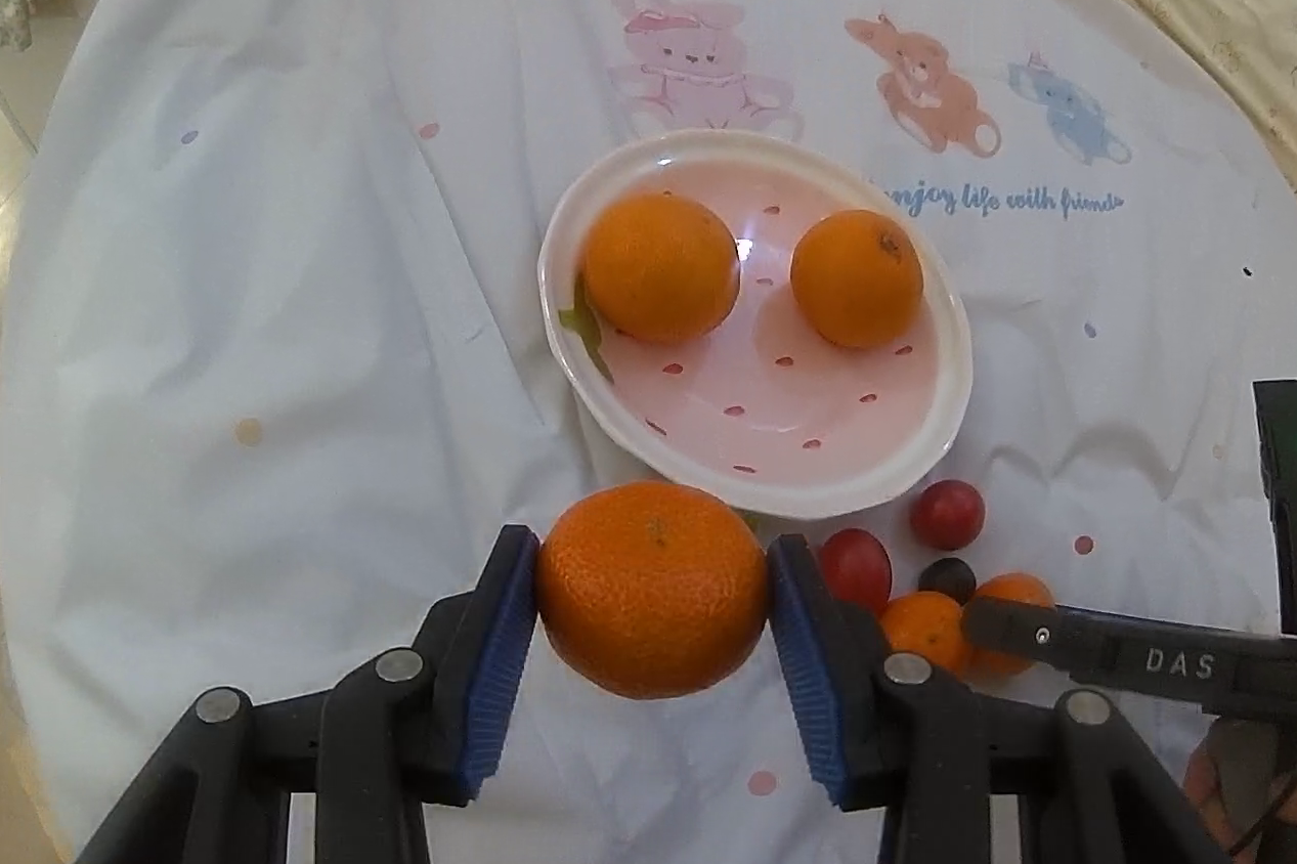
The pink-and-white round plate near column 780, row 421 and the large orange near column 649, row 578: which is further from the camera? pink-and-white round plate
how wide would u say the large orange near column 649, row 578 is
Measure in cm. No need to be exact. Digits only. 4
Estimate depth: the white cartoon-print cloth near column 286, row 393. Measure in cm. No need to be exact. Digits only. 20
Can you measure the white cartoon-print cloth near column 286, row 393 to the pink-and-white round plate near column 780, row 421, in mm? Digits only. 199
